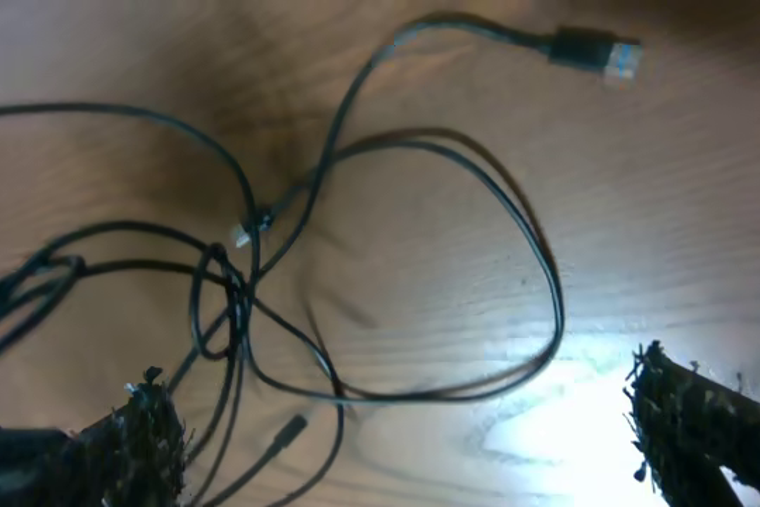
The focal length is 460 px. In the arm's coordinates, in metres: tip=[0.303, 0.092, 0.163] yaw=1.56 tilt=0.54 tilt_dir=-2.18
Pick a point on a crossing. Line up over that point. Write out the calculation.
Crossing: pixel (248, 231)
Where the gripper would land: (532, 277)
Gap right in the picture ≈ -0.201 m
Gap up in the picture ≈ 0.016 m
Picture right, in the arm's axes = (cos(yaw), sin(yaw)) = (cos(1.56), sin(1.56)) = (0.011, 1.000)
Picture up, in the arm's axes = (-sin(yaw), cos(yaw)) = (-1.000, 0.011)
Move = gap right × picture right + gap up × picture up = -0.201 × (0.011, 1.000) + 0.016 × (-1.000, 0.011) = (-0.018, -0.201) m
Goal = tip + move = (0.303, 0.092) + (-0.018, -0.201) = (0.285, -0.109) m
Distance to move = √((-0.018)² + (-0.201)²) = 0.202 m
Lined up already (within 0.02 m)? 0.202 ≥ 0.02, so no
